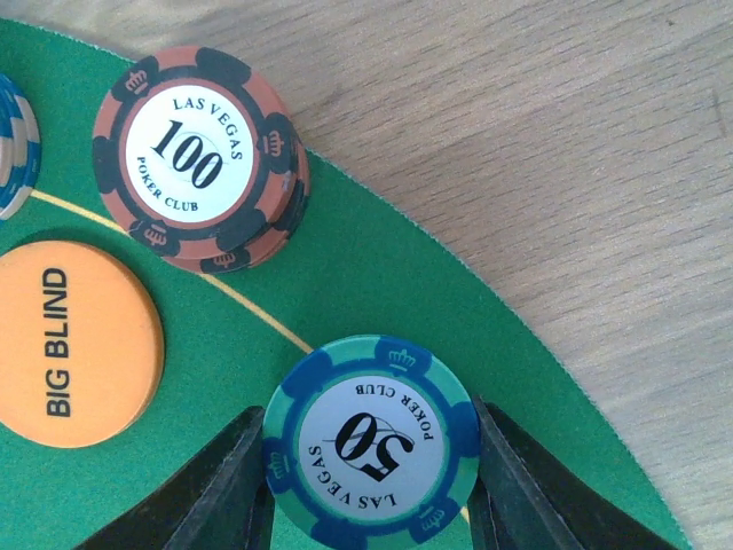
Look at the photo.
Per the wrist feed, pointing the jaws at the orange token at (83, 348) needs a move up.
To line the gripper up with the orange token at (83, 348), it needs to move 6.5 centimetres left.
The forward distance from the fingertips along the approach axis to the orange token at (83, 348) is 1.2 centimetres.
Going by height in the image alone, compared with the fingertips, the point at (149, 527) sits lower.
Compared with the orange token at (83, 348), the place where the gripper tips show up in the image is lower.
